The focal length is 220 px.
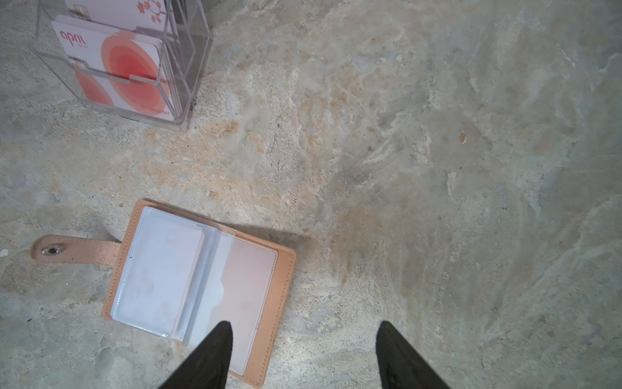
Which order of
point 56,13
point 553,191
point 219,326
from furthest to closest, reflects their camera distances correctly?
point 553,191 > point 56,13 > point 219,326

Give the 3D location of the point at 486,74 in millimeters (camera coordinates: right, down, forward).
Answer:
(183, -122, 216)

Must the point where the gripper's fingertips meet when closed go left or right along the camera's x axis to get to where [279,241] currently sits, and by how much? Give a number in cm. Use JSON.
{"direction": "left", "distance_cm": 2.2}

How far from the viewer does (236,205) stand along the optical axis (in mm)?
209

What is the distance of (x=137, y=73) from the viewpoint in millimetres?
179

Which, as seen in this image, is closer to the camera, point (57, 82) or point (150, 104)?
point (150, 104)

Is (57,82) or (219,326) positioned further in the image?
(57,82)

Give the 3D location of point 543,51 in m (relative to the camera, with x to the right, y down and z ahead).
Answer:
(0.241, -0.144, 0.218)

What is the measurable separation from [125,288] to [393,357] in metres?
0.232

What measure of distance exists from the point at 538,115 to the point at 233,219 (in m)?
0.311

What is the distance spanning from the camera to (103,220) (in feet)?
0.687

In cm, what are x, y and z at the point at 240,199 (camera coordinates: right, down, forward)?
(-5.9, -0.6, 20.9)

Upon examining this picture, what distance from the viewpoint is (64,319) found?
0.662ft

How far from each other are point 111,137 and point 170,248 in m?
0.120

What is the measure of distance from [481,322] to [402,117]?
0.191 m

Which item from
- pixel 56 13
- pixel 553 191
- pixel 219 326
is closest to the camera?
pixel 219 326

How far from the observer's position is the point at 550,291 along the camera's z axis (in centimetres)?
20.0

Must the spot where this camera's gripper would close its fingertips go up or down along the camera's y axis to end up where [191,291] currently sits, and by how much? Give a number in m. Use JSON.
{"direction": "down", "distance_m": 0.022}

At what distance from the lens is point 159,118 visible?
0.207m

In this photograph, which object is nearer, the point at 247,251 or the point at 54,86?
the point at 247,251

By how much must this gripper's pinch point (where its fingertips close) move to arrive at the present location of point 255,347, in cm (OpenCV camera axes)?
(-4.2, 6.8, 10.2)

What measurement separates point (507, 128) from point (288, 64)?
222mm

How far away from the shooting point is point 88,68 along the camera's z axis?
183mm

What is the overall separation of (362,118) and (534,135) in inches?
6.57

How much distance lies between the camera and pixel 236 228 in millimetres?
207

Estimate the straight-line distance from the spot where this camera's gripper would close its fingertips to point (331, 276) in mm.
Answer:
111

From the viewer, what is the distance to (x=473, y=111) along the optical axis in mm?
213
